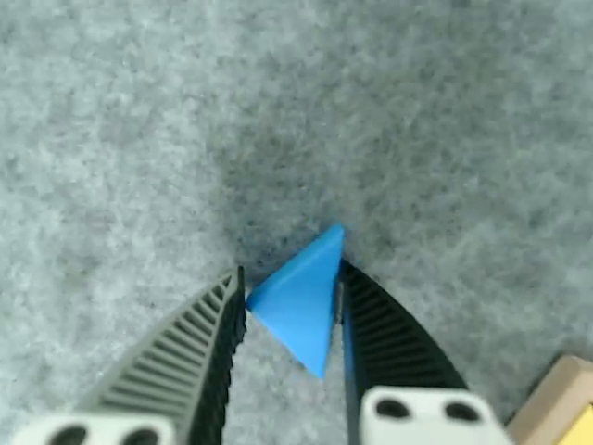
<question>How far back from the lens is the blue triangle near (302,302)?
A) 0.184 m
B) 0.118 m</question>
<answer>B</answer>
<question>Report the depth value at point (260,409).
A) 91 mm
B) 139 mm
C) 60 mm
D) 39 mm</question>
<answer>B</answer>
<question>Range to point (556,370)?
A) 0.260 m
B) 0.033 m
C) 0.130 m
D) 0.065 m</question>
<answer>C</answer>
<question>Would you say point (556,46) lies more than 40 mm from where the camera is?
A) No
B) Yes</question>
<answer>B</answer>
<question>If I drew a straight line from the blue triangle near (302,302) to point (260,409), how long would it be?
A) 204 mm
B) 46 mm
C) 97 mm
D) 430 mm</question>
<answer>B</answer>
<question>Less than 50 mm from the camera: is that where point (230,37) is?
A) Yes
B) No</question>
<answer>B</answer>
